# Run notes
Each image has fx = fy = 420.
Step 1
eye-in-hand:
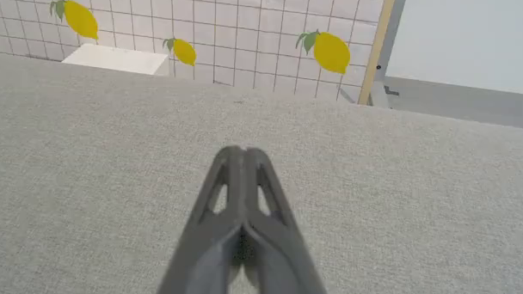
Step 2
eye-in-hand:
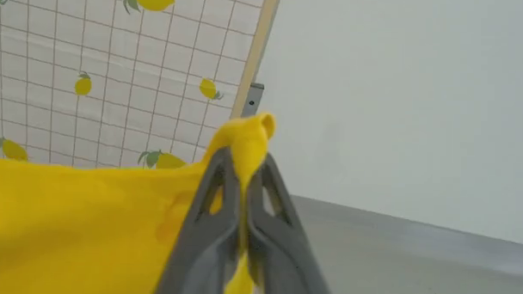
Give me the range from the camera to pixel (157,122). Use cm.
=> 83.4
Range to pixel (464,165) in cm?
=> 113.6
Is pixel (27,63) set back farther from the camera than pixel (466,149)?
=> No
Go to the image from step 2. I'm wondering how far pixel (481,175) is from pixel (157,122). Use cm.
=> 85.2
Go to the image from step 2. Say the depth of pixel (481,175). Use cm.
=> 115.7
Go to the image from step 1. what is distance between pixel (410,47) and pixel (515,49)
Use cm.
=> 24.0
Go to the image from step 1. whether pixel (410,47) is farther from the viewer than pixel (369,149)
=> Yes
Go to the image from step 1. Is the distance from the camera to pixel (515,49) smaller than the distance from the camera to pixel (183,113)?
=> No
